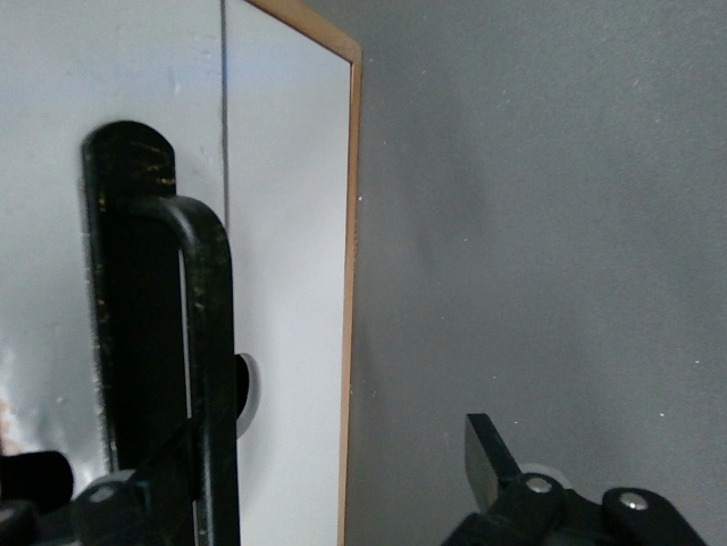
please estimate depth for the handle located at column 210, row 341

Approx. 12.5 cm.

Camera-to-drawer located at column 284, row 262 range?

Approx. 20.9 cm.

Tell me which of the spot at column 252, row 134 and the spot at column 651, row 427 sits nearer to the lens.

The spot at column 252, row 134.

